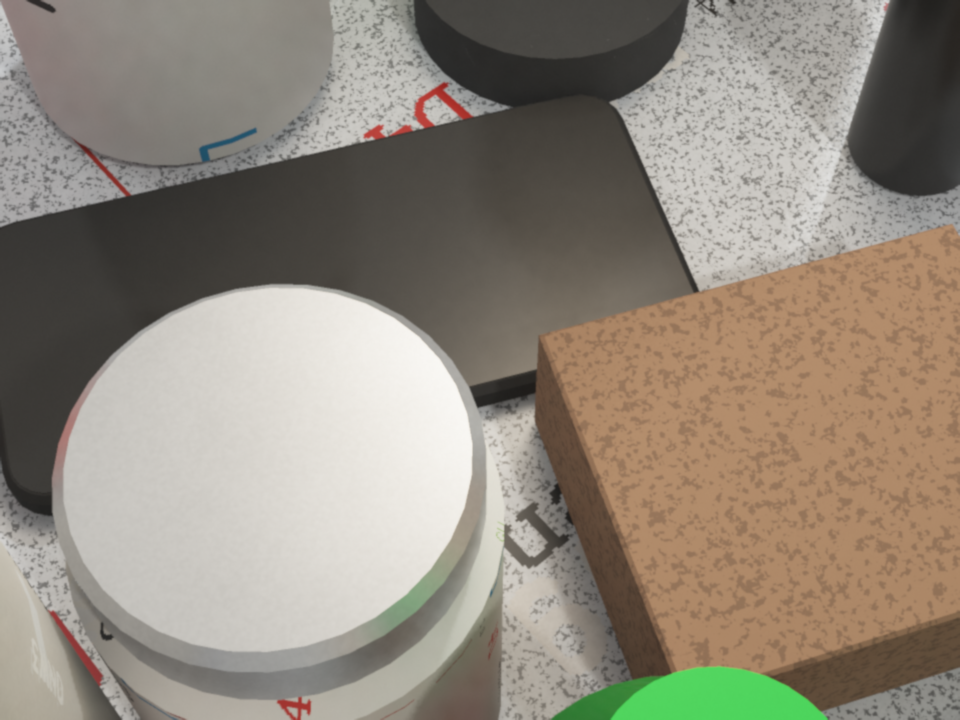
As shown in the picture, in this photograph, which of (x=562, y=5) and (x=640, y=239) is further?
(x=562, y=5)

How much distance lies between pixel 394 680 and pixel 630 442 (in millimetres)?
89

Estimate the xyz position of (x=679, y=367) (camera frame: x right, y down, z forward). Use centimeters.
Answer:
(3.9, 0.1, 28.8)

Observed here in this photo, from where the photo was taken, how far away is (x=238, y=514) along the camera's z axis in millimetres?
200

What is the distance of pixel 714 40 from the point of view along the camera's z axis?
381mm

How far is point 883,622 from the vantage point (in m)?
0.261

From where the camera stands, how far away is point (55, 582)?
30.5cm

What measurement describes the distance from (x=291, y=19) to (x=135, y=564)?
0.175 m

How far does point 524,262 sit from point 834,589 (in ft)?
0.356

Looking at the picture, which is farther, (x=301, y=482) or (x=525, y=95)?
(x=525, y=95)

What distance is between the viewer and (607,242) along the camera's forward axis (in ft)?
1.110

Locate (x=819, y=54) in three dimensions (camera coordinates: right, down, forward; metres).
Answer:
(0.086, -0.078, 0.378)

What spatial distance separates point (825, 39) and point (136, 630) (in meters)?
0.258

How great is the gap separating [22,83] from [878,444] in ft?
0.751

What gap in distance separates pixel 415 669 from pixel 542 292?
0.455ft

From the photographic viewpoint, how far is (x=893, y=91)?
331mm

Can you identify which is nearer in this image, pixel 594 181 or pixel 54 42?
pixel 54 42

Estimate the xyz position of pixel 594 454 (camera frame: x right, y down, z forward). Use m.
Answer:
(0.021, 0.018, 0.279)

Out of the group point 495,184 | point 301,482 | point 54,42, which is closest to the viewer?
point 301,482

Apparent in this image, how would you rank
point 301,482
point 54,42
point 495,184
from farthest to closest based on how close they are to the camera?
point 495,184 > point 54,42 > point 301,482

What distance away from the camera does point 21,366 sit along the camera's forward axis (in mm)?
322

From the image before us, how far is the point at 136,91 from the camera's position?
0.331 m

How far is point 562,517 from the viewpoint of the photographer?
1.023ft
